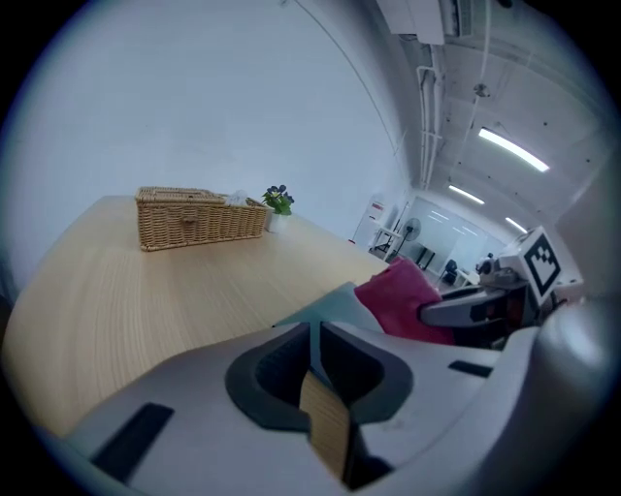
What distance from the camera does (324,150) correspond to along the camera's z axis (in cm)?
108.9

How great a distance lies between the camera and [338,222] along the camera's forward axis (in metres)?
1.765

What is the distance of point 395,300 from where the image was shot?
0.157 metres

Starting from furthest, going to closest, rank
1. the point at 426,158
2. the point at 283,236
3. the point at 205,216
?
1. the point at 426,158
2. the point at 283,236
3. the point at 205,216

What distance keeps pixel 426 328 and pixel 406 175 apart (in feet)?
13.439

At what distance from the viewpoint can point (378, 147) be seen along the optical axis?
5.377ft

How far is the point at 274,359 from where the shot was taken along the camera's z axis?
0.065 metres

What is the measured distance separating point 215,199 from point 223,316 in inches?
9.58

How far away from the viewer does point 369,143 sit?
145.6 centimetres

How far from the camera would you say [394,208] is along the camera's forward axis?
3.373 meters

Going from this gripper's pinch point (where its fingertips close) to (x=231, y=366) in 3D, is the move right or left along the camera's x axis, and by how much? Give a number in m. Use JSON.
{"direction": "left", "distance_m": 0.044}

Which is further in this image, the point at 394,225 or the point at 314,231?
the point at 394,225

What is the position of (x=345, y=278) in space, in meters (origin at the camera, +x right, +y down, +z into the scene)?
(0.091, 0.080, 0.371)

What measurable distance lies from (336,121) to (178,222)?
54.06 inches

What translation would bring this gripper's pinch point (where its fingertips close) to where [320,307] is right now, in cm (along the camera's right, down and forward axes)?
(0.8, 4.5, 12.0)

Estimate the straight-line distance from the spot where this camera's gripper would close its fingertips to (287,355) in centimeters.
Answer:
4.3

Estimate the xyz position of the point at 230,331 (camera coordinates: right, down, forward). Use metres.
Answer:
(-0.098, 0.102, 0.150)

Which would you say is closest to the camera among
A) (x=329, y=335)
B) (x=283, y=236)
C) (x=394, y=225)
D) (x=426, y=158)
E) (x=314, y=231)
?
(x=329, y=335)

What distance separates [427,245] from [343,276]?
16.175ft

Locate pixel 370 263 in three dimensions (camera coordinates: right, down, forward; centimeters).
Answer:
(23.4, 5.9, 55.3)

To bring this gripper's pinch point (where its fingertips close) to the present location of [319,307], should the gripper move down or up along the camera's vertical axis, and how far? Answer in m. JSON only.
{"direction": "down", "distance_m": 0.045}

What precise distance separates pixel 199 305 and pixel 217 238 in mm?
194

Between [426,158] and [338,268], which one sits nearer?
[338,268]

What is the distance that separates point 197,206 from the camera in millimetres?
240

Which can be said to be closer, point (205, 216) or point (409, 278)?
point (409, 278)

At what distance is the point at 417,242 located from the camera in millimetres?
3894

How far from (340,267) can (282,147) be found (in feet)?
2.884
